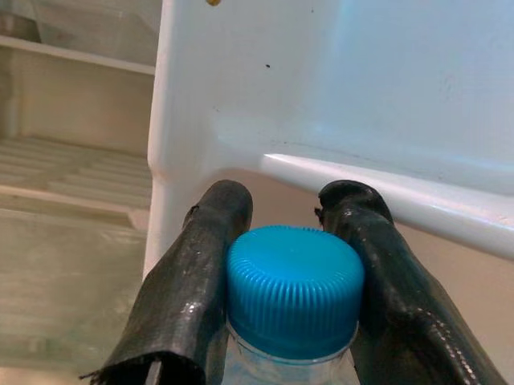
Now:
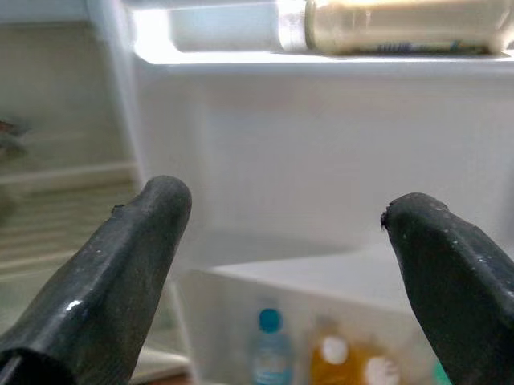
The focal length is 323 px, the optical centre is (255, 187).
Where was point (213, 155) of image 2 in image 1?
out of view
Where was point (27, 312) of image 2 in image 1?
on the gripper
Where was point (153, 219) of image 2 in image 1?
on the gripper
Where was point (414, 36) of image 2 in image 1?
out of view
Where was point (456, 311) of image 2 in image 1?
on the gripper
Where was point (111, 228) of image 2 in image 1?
on the gripper
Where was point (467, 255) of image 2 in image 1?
on the gripper
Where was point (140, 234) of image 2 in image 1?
on the gripper
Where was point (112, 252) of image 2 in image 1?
on the gripper
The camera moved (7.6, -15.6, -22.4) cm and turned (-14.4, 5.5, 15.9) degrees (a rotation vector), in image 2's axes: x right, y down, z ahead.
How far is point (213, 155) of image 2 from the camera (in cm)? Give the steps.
Match in image 1: out of view, so can't triangulate
Depth: about 30.4 cm
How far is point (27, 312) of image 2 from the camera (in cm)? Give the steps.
Match in image 1: it moves with the camera, so can't triangulate
Depth: about 5.6 cm
